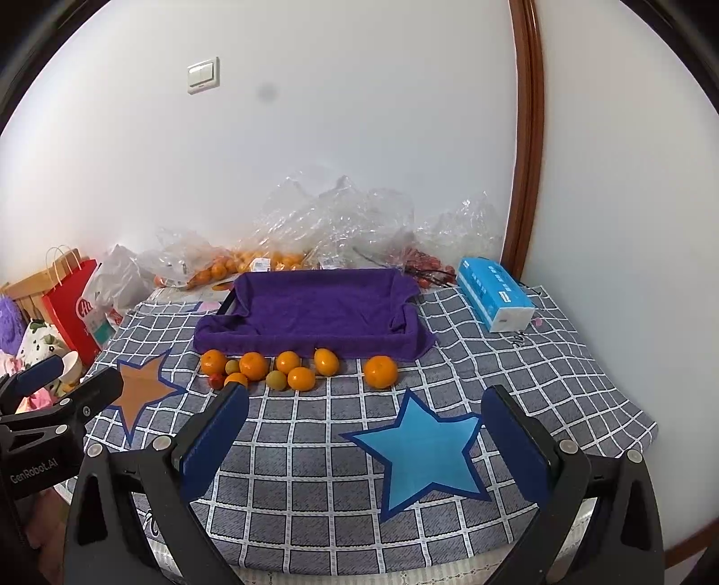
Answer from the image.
### Which one is deeper in the image, the surface at 391,227 or the surface at 496,506?
surface at 391,227

### Tell me if the surface at 470,253 is farther away than the blue star seen at 422,454.
yep

### Now determine: the surface at 364,489 or the surface at 214,236, which is farther from the camera?
surface at 214,236

### Quick one: depth of the surface at 268,364 (m)?
0.375

### Estimate how far the blue star seen at 422,454 lies from the surface at 470,253 in the physical scene. Measure in m.
0.496

### What distance is the surface at 564,141 from the camera at (m)?
0.417

